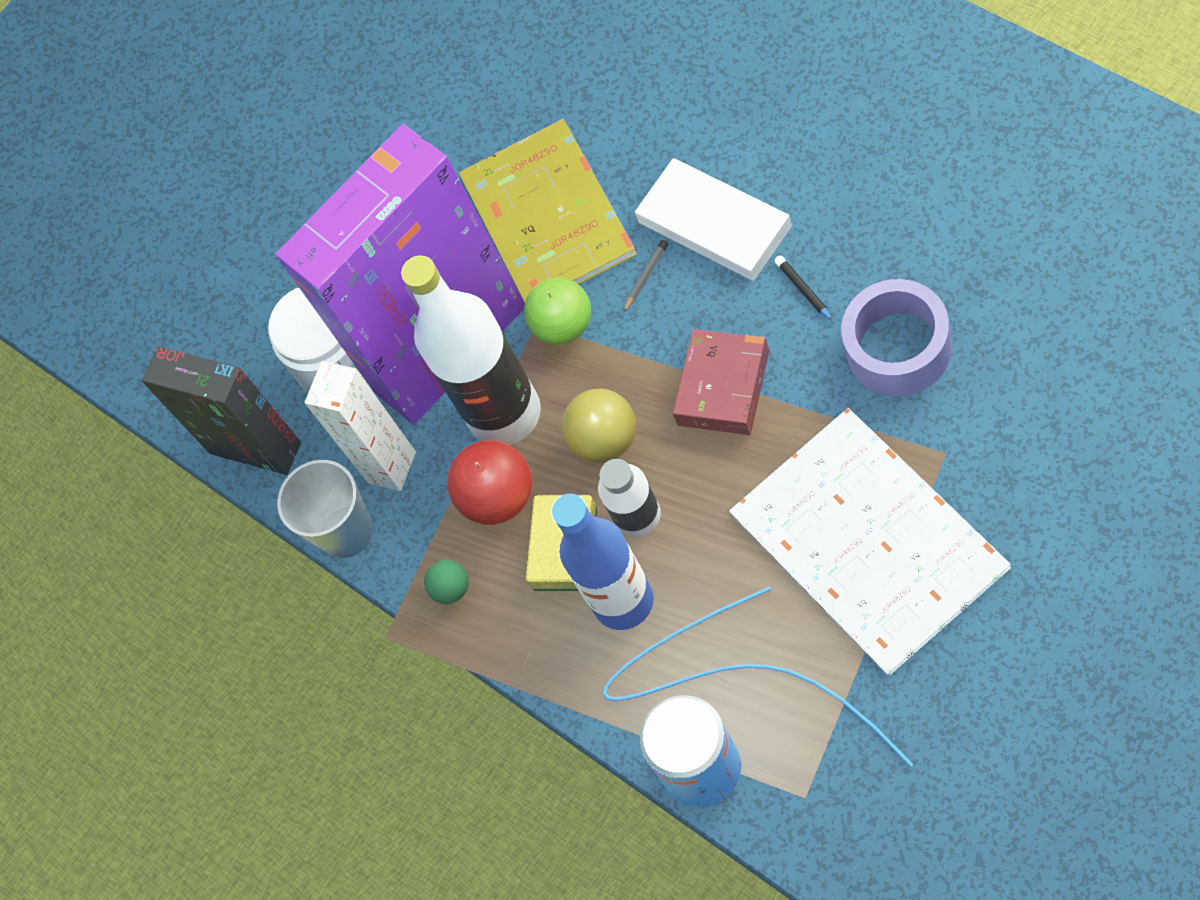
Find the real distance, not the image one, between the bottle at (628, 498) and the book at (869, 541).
They're about 23 cm apart.
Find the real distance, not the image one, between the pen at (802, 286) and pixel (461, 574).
They're about 44 cm apart.
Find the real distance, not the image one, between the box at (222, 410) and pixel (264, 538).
They're about 85 cm apart.
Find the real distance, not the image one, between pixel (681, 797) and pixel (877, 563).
They're about 29 cm apart.
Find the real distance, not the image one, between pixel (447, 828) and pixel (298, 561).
They're about 42 cm apart.
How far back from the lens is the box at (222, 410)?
Depth: 209 cm.
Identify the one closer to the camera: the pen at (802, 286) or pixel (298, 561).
The pen at (802, 286), it seems.
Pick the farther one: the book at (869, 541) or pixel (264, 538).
Pixel (264, 538), I'd say.
